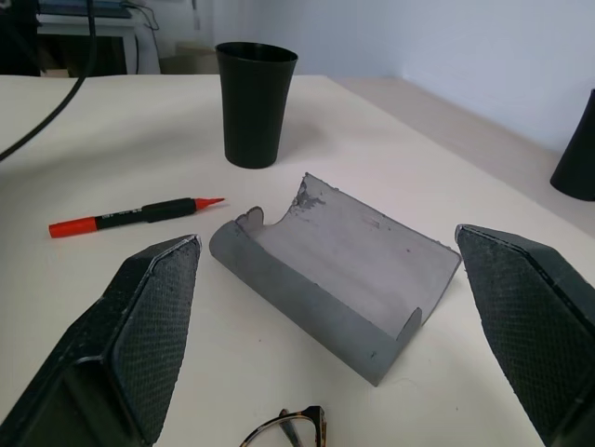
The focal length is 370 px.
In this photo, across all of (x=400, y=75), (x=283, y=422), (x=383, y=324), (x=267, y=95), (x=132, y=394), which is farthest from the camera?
(x=400, y=75)

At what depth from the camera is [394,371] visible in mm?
219

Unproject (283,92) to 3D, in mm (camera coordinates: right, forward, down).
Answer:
(-11, 368, -131)

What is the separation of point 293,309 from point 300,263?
51 millimetres

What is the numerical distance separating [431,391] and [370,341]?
0.05 meters

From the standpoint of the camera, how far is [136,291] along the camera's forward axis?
0.07 metres

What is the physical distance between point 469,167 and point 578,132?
0.421 feet

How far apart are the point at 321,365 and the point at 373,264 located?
3.98 inches

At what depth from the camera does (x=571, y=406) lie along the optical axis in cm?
6.0

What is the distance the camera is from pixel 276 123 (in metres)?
0.39

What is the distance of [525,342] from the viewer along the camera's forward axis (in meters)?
0.07

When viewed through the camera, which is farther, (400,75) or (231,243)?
(400,75)

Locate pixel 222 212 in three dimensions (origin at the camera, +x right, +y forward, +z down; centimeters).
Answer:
(-6.3, 32.9, -0.9)

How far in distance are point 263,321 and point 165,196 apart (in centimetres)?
16.7

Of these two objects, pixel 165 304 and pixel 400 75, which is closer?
pixel 165 304

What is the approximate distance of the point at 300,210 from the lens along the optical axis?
12.86 inches

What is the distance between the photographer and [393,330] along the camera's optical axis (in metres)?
0.24

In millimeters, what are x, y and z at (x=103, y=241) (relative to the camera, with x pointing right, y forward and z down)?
(-146, 281, 14)

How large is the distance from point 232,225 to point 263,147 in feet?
0.50

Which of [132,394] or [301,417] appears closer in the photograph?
[132,394]

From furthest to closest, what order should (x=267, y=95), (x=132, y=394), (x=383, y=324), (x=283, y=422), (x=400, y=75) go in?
(x=400, y=75), (x=267, y=95), (x=383, y=324), (x=283, y=422), (x=132, y=394)

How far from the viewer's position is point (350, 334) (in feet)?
0.71

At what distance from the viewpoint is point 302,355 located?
0.727 feet
